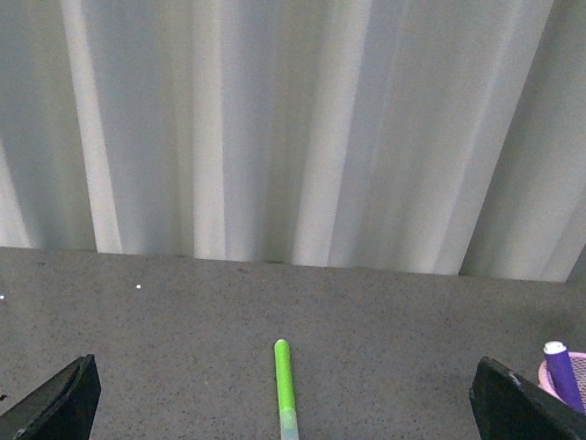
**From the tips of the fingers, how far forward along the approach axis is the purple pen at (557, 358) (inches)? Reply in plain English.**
The remaining forward travel before the fingers are even with the purple pen at (557, 358) is 7.8 inches.

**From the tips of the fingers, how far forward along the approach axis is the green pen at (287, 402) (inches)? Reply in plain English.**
The remaining forward travel before the fingers are even with the green pen at (287, 402) is 9.5 inches.

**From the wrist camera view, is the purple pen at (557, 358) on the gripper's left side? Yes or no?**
no

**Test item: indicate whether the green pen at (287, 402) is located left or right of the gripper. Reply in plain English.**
With the gripper as reference, the green pen at (287, 402) sits to the right.

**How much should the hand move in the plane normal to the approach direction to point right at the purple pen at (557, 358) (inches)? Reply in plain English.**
In gripper coordinates, pointing the fingers straight at the purple pen at (557, 358) calls for a shift of 9.4 inches right and 6.4 inches down.

